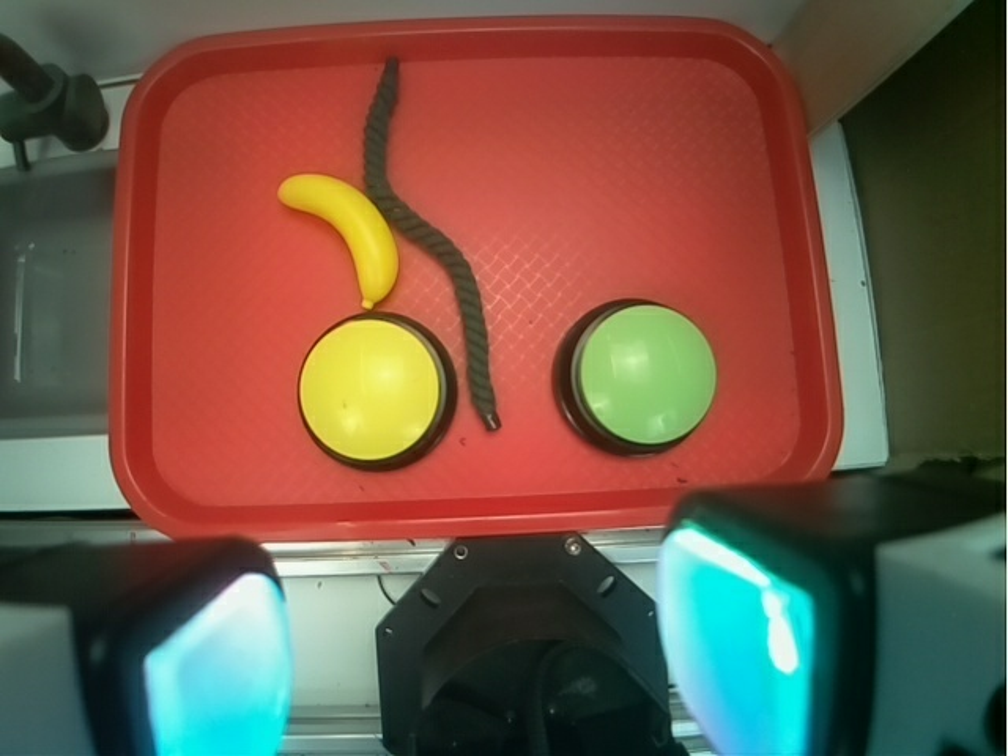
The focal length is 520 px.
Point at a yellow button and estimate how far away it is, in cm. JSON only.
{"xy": [377, 389], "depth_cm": 26.4}
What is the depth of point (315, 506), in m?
0.30
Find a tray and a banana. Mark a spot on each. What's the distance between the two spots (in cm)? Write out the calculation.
Tray: pixel (172, 455), depth ≈ 29.9 cm
Banana: pixel (350, 229), depth ≈ 29.4 cm
Difference across the image ≈ 16.9 cm
Depth difference = 29.9 − 29.4 = 0.5 cm
Distance = √(difference across the image² + depth difference²) = √(16.9² + 0.5²) = 16.9 cm
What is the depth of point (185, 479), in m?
0.30
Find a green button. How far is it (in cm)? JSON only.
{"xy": [644, 375], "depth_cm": 27.4}
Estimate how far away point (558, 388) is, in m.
0.30
